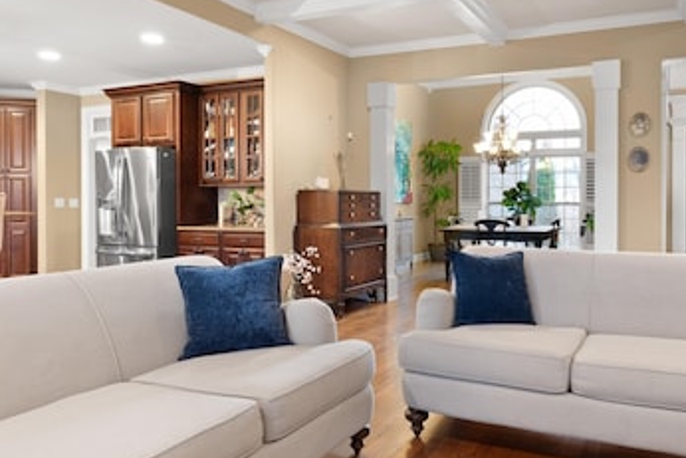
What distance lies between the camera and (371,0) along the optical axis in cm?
462

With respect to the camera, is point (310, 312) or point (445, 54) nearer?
point (310, 312)

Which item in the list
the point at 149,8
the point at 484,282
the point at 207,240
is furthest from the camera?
the point at 207,240

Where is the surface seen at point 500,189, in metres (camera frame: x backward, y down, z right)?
(-9.60, -0.66, 2.66)

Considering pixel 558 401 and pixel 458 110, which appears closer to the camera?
pixel 558 401

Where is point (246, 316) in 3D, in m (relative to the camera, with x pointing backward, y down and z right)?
(-2.54, 0.37, -0.40)

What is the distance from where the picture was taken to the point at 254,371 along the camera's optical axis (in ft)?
7.27

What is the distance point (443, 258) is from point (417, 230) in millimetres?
673

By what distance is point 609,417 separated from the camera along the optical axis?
227 centimetres

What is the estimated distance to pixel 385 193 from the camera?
642 centimetres

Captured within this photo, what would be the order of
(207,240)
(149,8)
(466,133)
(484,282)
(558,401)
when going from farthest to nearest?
(466,133), (207,240), (149,8), (484,282), (558,401)

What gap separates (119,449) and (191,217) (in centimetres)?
506

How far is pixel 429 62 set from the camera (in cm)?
606

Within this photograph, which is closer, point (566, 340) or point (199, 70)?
point (566, 340)

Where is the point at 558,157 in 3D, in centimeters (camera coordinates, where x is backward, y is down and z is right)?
(-916, -115, 349)

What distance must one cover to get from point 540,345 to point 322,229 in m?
3.19

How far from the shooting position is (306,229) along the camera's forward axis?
5.53 m

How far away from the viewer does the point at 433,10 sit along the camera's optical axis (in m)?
5.10

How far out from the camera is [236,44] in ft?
18.0

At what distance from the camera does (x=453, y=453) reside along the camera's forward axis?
8.43 ft

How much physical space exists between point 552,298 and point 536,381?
2.25 ft

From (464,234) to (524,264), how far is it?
3837mm

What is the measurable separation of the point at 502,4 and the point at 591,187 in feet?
16.1
